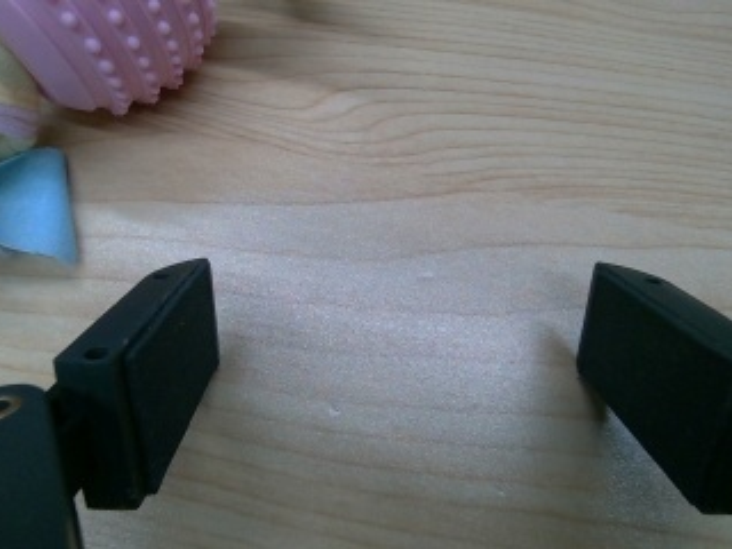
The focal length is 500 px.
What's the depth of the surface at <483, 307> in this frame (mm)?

106

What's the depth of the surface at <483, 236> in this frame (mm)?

115

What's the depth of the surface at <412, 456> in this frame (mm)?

93

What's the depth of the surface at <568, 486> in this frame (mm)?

91

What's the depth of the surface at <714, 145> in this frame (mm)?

129

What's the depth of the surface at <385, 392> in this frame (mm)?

98

